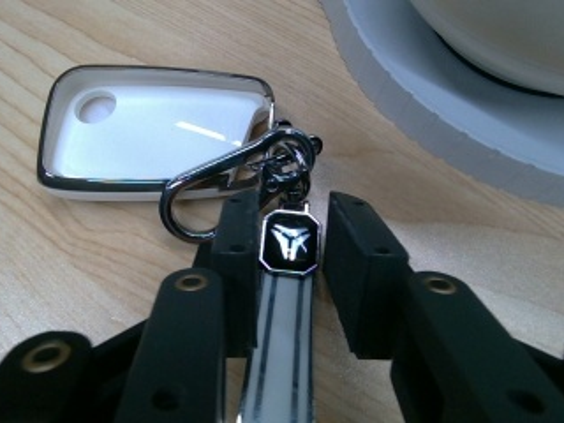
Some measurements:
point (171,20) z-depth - 14.5 centimeters
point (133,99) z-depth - 11.5 centimeters
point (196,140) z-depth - 11.1 centimeters
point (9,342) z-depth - 9.8 centimeters
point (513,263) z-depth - 11.5 centimeters
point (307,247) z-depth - 9.2 centimeters
